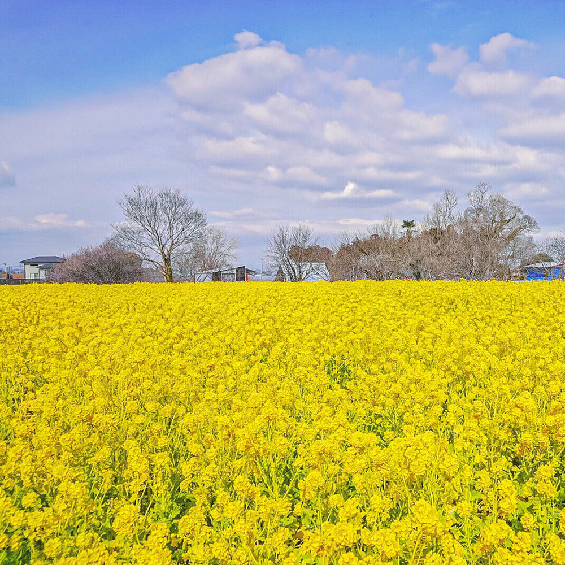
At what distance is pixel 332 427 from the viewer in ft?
12.2

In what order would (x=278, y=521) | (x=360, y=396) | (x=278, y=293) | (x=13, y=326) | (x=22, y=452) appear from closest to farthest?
(x=278, y=521) < (x=22, y=452) < (x=360, y=396) < (x=13, y=326) < (x=278, y=293)

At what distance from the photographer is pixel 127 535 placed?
2738 mm

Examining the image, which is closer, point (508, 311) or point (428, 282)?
point (508, 311)

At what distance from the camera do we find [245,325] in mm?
8766

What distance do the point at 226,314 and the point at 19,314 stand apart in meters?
4.75

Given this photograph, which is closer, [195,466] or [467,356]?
[195,466]

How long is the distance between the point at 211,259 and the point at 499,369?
65668 millimetres

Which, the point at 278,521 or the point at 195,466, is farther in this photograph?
the point at 195,466

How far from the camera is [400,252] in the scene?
49.7m

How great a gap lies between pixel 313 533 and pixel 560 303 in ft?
34.7

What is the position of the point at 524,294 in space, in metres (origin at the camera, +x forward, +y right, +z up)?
(13.30, 6.78, -0.32)

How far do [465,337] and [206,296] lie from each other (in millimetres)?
9845

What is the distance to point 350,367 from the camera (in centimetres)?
626

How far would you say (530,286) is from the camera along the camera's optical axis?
632 inches

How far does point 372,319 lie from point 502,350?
2.77 meters

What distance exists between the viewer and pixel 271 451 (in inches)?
145

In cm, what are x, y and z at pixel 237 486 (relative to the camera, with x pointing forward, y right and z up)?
(310, -29, -133)

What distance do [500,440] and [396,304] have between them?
7109 mm

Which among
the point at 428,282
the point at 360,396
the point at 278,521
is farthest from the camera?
the point at 428,282

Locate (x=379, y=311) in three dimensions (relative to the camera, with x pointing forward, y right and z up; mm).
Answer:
(10148, 2082, -622)

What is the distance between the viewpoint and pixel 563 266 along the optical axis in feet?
171

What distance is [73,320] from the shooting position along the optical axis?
945 cm
